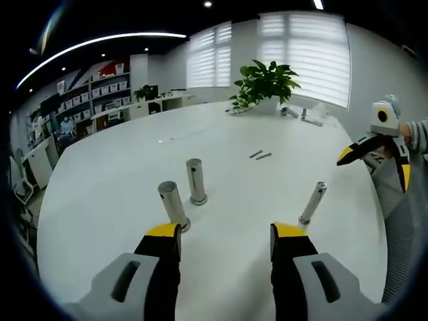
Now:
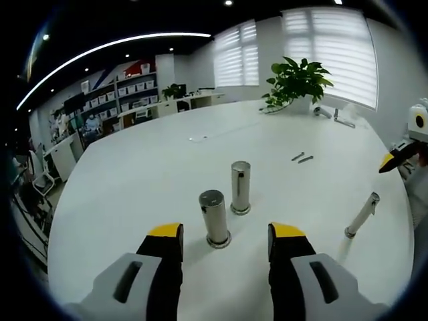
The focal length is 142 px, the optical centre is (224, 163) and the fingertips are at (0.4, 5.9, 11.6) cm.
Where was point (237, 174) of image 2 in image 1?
[190, 169]
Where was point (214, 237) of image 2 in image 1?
[174, 222]
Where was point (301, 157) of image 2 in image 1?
[259, 154]
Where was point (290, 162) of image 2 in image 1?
[249, 159]
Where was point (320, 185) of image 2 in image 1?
[276, 179]
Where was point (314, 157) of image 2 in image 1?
[273, 154]
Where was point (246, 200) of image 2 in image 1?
[202, 192]
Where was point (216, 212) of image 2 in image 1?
[170, 199]
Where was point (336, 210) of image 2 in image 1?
[290, 200]
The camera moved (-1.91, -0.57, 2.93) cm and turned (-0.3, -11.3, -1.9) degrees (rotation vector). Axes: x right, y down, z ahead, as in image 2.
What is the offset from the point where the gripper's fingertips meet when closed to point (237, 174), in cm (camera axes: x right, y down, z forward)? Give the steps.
Match in image 1: (190, 169)
Lens distortion: small
Without the rotation = (190, 169) rotated by (0.3, 11.3, 1.9) degrees = (218, 167)
Shift in x = 218 - 237 = -19 px
Pixels from centre = 218 - 224 = -6 px
Depth = (focal length * move right - pixels from centre * move ahead) / shift = (142 * (-1.91) - (-6) * 2.93) / (-19) = (-271.22 - (-17.58)) / (-19) = -253.64 / (-19) = 13.3 cm
Right of the camera = (x - centre x) * depth / focal length = (237 - 224) * 13.3 / 142 = 1.2 cm
Down from the camera = (y - centre y) * depth / focal length = (174 - 163) * 13.3 / 142 = 1.0 cm
From the fingertips = (right, down, depth) - fingertips = (1.2, 1.0, 13.3) - (0.4, 5.9, 11.6) = (0.8, -4.9, 1.7) cm
If I closed now, would that point be between the fingertips? no
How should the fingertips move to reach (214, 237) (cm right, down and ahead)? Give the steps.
Match in image 1: (174, 222)
Lens distortion: large, but it mostly cancels out here
Without the rotation = (174, 222) rotated by (0.3, 11.3, 1.9) degrees = (202, 217)
Shift in y = 217 - 237 = -20 px
Pixels from centre = 217 - 163 = 54 px
Depth = (focal length * move down - pixels from centre * move ahead) / shift = (142 * (-0.57) - 54 * 2.93) / (-20) = (-80.94 - 158.22) / (-20) = -239.16 / (-20) = 12.0 cm
Right of the camera: about -0.9 cm
Down from the camera: about 6.9 cm
From the fingertips = (right, down, depth) - fingertips = (-0.9, 6.9, 12.0) - (0.4, 5.9, 11.6) = (-1.3, 1.0, 0.4) cm
If I closed now, would that point be between the fingertips? yes
